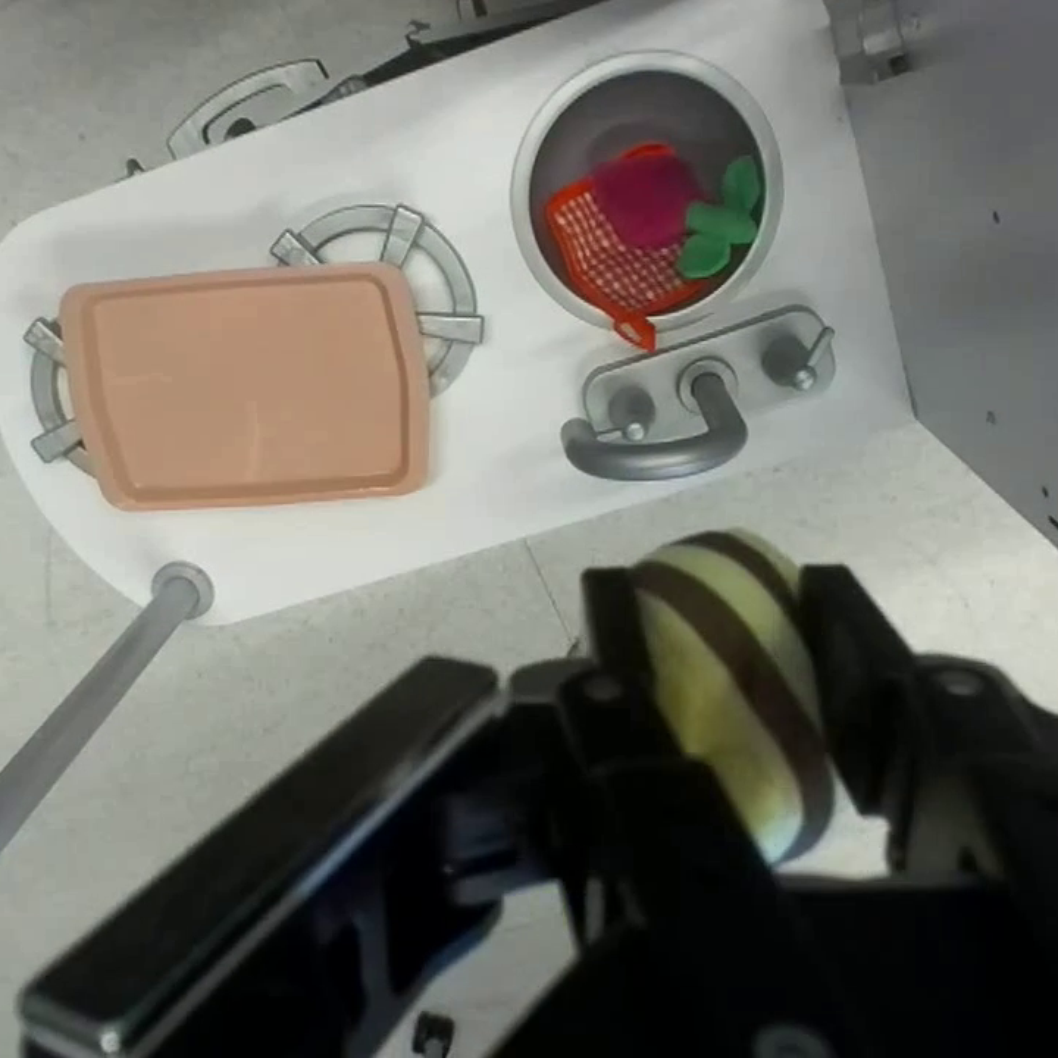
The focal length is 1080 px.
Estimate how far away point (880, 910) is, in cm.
9.3
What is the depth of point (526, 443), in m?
0.714
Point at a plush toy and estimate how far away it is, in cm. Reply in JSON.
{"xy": [728, 691], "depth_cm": 15.4}
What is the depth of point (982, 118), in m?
0.426
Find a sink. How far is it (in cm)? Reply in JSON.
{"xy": [651, 110], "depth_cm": 64.9}
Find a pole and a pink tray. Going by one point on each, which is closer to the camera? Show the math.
Pole: at (41, 764), depth ~ 56.6 cm
Pink tray: at (252, 390), depth ~ 68.6 cm
Depths: 56.6 < 68.6
Answer: pole
